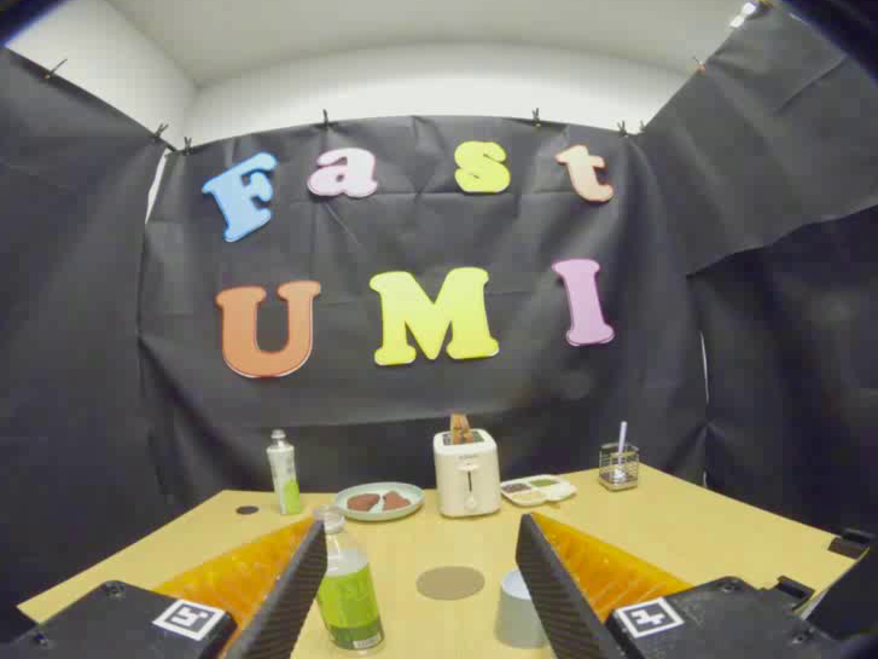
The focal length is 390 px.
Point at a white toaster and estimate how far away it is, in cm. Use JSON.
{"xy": [466, 472], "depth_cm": 72.8}
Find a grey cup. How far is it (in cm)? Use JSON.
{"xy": [523, 611], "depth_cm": 29.1}
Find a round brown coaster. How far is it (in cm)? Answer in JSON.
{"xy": [449, 583], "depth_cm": 46.2}
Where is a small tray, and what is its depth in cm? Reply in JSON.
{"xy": [538, 489], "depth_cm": 80.6}
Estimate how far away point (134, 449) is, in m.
0.83
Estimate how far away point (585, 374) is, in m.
1.07
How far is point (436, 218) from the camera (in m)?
1.11
